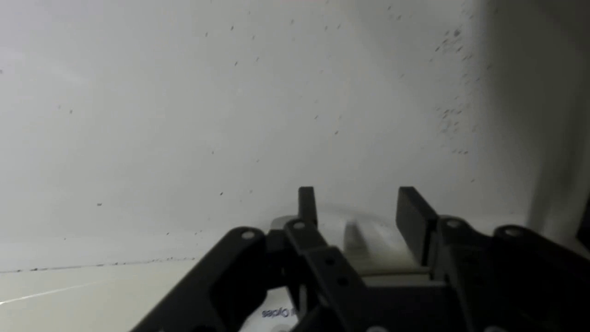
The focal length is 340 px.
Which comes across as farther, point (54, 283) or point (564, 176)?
point (564, 176)

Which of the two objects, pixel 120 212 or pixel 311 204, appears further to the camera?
pixel 120 212

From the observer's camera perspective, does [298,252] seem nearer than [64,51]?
Yes

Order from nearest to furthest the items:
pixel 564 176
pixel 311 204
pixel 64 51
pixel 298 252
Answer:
pixel 298 252 → pixel 311 204 → pixel 64 51 → pixel 564 176

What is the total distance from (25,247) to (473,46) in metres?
0.36

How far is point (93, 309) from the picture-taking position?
0.23 meters

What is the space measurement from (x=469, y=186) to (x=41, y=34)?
329 mm

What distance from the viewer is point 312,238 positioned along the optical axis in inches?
4.62

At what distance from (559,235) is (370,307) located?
338 mm

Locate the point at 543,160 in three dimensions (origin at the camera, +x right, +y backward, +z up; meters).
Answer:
(0.212, -0.291, 0.006)

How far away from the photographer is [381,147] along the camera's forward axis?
0.27 meters

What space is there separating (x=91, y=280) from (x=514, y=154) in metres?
0.35

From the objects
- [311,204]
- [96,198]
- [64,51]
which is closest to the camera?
[311,204]

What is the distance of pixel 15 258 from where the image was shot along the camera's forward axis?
0.24 meters

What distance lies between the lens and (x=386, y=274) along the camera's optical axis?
0.28 metres

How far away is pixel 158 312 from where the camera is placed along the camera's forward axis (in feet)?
0.28

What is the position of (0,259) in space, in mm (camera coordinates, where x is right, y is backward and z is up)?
(-213, -243, -66)

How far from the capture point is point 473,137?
0.900 ft

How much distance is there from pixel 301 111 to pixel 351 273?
0.17 m

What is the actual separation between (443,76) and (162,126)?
0.684 feet

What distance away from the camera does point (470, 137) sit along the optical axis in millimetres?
274

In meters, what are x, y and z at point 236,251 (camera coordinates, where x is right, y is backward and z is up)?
(-0.019, -0.109, -0.027)

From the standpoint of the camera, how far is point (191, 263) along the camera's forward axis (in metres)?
0.27
